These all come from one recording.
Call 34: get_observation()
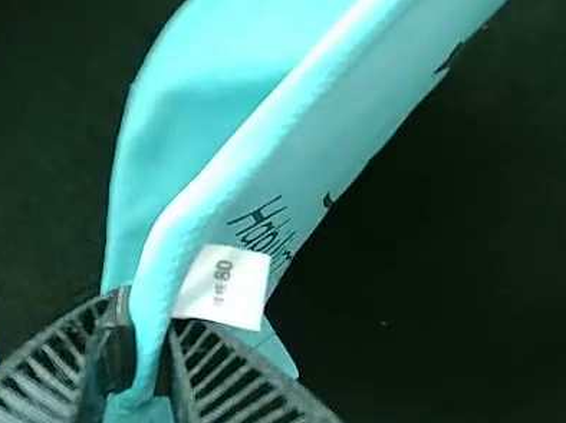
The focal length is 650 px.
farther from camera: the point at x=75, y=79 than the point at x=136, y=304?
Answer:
Yes
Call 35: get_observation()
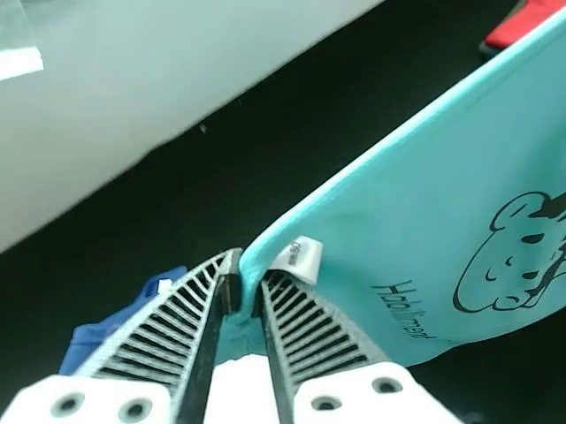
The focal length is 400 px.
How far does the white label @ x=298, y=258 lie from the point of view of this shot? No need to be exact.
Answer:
About 12 centimeters
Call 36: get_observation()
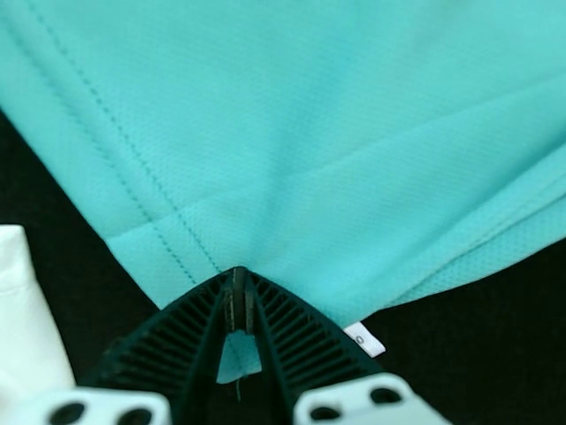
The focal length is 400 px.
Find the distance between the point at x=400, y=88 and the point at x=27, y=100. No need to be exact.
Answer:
About 11 centimeters
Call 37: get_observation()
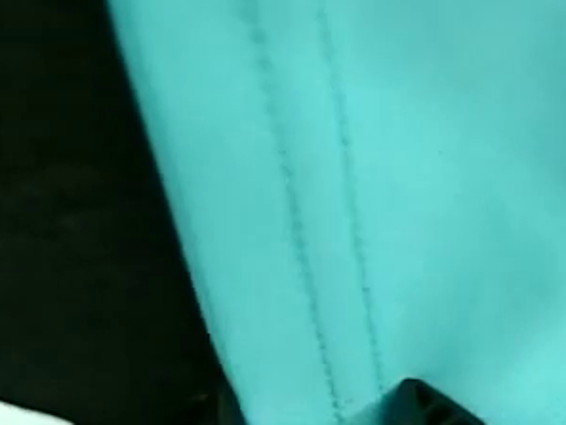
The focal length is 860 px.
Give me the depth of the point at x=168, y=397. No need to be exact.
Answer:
About 14 centimeters
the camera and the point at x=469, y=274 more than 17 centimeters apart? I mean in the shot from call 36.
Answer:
No
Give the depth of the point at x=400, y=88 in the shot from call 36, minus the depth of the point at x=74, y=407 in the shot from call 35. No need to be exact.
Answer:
5 centimeters
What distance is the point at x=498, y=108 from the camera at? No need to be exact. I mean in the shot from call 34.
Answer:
About 36 centimeters
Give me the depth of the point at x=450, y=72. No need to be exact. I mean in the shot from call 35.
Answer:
About 56 centimeters
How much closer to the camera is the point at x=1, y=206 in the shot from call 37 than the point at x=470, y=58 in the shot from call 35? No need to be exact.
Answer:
44 centimeters
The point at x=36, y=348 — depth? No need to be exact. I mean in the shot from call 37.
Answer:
About 14 centimeters
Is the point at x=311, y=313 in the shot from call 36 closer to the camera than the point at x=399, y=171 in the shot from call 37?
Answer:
Yes
